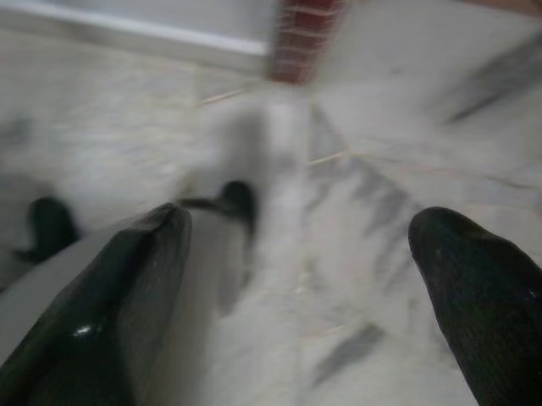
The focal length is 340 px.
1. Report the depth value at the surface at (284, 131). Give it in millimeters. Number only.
635
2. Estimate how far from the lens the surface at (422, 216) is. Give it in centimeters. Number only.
9.6
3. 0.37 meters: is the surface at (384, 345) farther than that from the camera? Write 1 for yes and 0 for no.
1
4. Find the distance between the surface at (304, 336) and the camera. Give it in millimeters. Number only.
648
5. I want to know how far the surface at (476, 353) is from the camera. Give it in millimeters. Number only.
73
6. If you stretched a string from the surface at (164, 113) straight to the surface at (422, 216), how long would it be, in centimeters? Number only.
59.9
